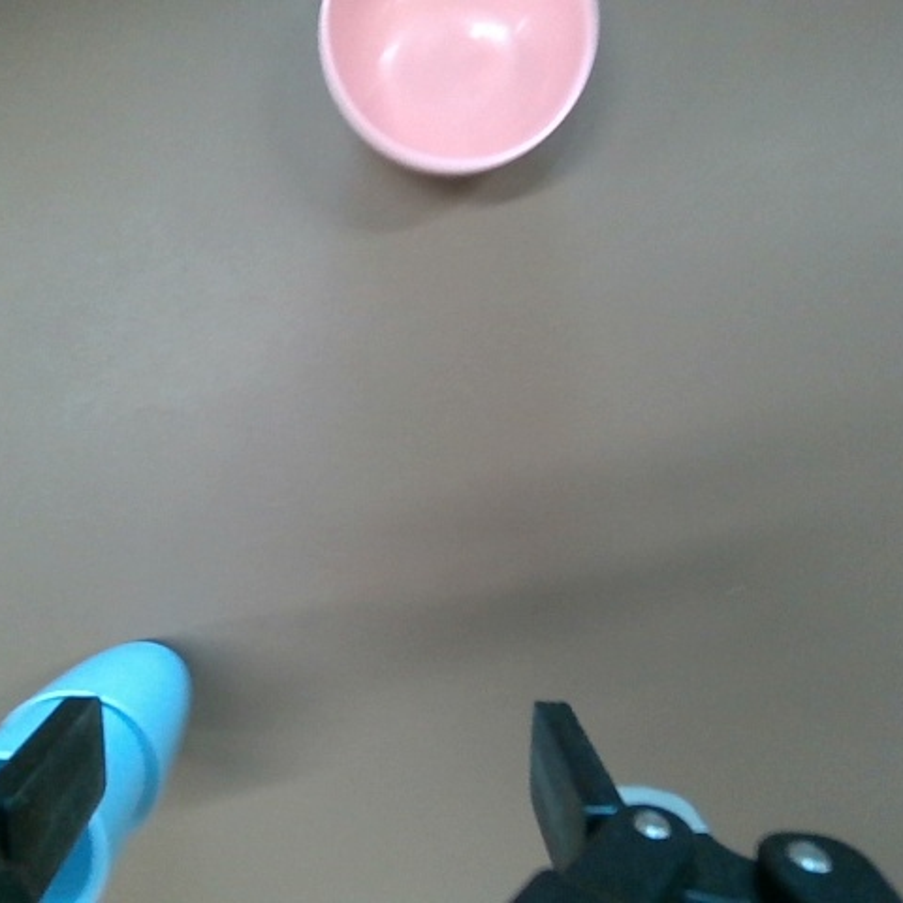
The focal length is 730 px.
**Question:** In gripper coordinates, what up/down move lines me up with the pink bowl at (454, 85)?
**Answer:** 23.4 cm up.

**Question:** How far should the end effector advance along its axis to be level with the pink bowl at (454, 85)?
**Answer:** 26.3 cm forward.

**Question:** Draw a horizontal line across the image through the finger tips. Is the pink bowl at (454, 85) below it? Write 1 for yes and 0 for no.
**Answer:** 0.

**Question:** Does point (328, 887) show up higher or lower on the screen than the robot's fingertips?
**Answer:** Lower.

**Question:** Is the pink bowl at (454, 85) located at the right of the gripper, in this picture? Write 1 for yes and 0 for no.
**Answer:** 1

